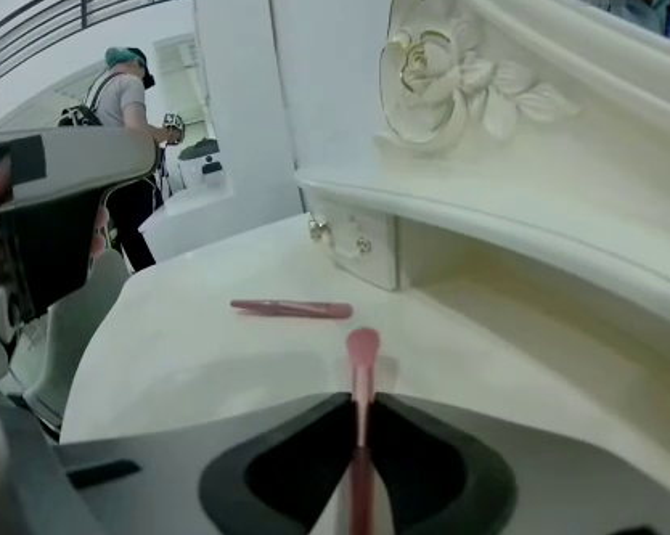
Q: Where along the depth axis is pixel [159, 410], counting from the camera?
A: ~5.1 inches.
Q: Compare the depth of pixel [367, 251] and the slim pink makeup stick near [362, 346]; which is closer to the camera?
A: The slim pink makeup stick near [362, 346].
Q: Pixel [548, 93] closer than 2.8 inches to the lens?
A: No.
